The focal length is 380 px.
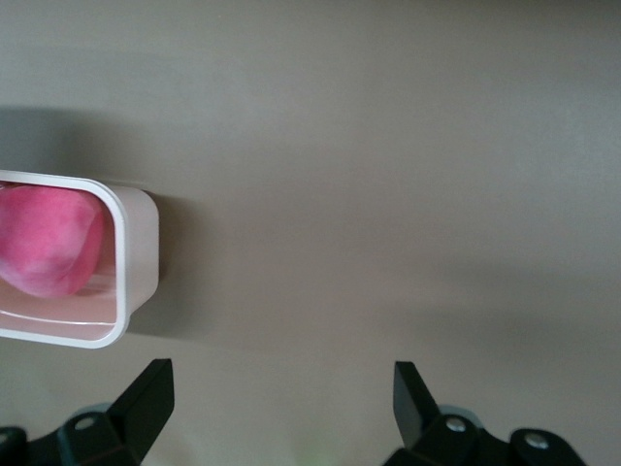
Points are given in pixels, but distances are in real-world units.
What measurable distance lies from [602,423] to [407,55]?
0.658 m

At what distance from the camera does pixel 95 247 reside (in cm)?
54.9

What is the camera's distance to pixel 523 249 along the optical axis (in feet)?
1.862

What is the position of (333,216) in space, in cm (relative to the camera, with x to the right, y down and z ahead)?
(3.2, -2.8, 59.1)

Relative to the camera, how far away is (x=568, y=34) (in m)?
0.508

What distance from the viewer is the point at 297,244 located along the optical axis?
60.6 centimetres

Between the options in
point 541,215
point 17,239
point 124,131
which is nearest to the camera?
point 17,239

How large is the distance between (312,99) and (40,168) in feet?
1.560

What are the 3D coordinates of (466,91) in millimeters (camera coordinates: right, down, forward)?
(220, -205, 536)

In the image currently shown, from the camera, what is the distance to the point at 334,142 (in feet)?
1.869

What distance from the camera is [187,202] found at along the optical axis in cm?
61.3

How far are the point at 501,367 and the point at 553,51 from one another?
478 mm

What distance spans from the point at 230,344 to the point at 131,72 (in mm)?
472

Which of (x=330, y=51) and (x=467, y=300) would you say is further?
(x=467, y=300)

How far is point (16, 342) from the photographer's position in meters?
0.703

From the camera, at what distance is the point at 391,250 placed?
0.591 m

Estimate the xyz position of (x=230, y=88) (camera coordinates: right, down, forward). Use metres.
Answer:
(-0.126, -0.223, 0.572)

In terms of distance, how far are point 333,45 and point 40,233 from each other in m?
0.482

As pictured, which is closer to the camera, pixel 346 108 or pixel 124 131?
pixel 346 108

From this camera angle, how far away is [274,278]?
621 mm

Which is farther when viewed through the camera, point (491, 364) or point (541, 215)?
point (491, 364)

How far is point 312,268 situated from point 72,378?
20.21 inches

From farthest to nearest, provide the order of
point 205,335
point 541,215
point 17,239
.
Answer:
point 205,335
point 541,215
point 17,239
